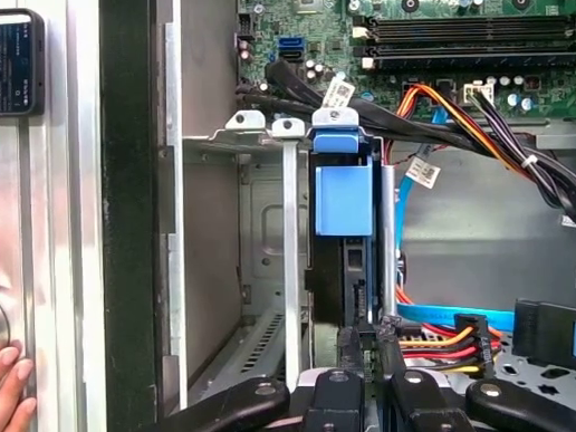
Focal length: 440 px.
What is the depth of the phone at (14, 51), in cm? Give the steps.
Real span ~ 8.0 cm
Edge pixels: (14, 9), (14, 116)
Apparent span = 116 - 9 = 107 px
Depth = focal length * real span / apparent span = 440 * 8.0 / 107 = 32.9 cm
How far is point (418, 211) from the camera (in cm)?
32.0
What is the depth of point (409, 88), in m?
0.274
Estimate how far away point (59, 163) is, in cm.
33.6
